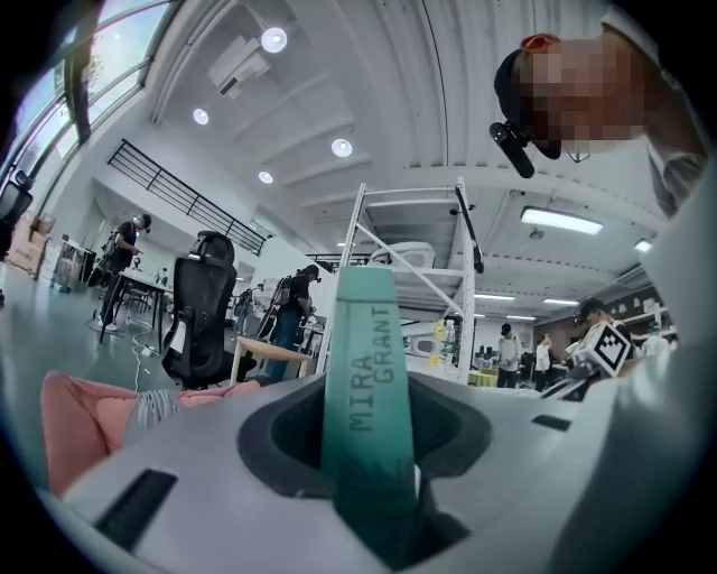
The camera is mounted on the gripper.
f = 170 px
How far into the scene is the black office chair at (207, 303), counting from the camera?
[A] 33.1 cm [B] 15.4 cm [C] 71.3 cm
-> [C] 71.3 cm
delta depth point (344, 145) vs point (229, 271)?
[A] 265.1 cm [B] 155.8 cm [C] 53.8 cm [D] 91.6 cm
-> [A] 265.1 cm
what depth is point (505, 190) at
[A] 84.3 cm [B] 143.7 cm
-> [B] 143.7 cm
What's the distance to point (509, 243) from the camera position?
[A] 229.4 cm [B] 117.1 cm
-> [A] 229.4 cm
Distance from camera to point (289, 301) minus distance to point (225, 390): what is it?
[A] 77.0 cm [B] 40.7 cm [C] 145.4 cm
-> [C] 145.4 cm
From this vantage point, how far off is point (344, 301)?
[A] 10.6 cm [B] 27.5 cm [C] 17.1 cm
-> [A] 10.6 cm
